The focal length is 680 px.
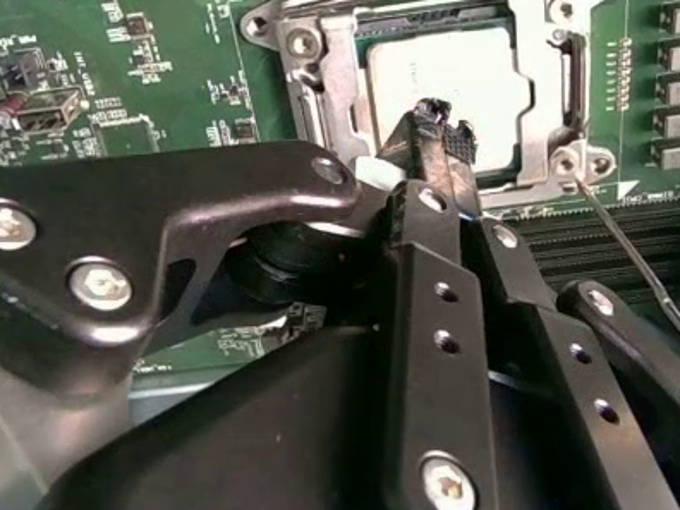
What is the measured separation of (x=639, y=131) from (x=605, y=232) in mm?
35

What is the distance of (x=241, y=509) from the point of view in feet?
0.206

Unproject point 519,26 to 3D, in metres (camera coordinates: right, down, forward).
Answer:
(0.047, -0.060, 0.171)

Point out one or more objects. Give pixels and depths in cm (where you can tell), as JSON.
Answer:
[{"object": "cpu cover", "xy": [315, 76], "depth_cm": 18.5}, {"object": "thin wire locking lever", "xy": [627, 241]}]

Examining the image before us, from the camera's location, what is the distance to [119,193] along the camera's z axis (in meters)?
0.085

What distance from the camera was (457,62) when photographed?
177 mm

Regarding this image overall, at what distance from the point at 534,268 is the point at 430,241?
0.077ft

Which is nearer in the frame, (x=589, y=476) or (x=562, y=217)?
(x=589, y=476)

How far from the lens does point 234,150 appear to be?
0.347ft

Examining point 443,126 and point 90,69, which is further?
point 90,69

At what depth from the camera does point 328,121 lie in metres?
0.188

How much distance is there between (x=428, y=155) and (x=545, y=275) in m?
0.097

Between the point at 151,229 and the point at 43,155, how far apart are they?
140 mm

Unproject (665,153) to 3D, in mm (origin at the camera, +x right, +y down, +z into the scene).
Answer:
(95, -30, 192)

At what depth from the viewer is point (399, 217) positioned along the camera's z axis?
0.113 metres

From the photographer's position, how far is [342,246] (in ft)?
0.368

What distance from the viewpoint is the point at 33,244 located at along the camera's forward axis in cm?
7.3
